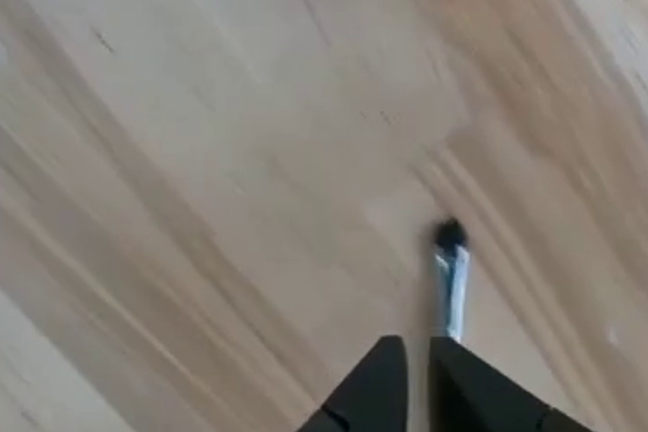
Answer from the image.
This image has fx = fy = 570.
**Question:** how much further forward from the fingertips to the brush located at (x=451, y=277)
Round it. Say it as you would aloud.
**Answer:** Five centimetres

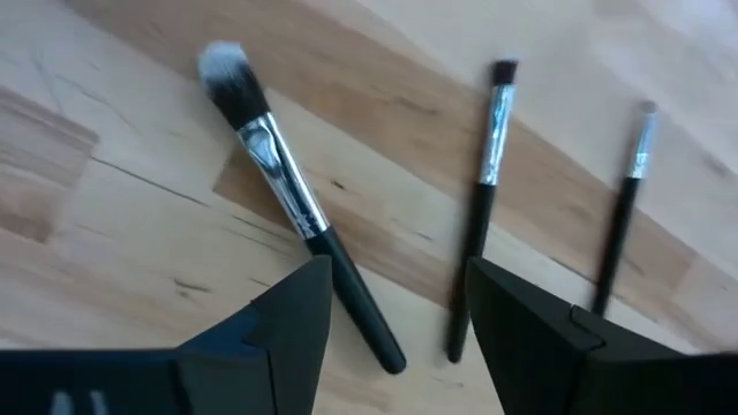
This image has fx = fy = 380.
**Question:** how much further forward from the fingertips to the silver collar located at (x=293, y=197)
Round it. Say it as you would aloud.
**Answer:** Four centimetres

